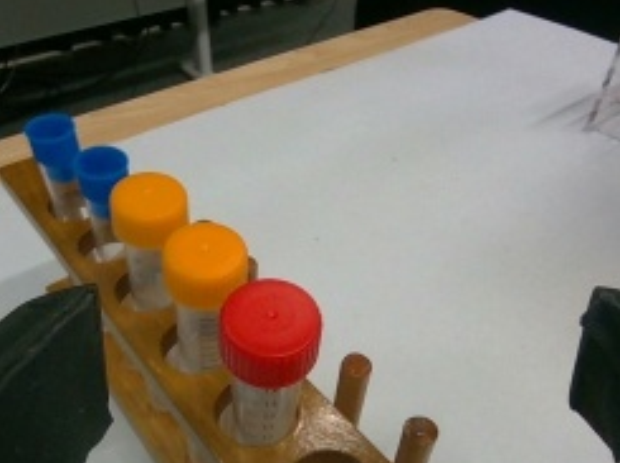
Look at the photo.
[request] If the goal is to get the orange-capped tube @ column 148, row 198 farther from the photo's vertical midline, should I tap its left or right side?
[A] right
[B] left
[reply] A
[request] Would the orange-capped tube be left of centre in a horizontally flipped copy of this image?
[A] yes
[B] no
[reply] B
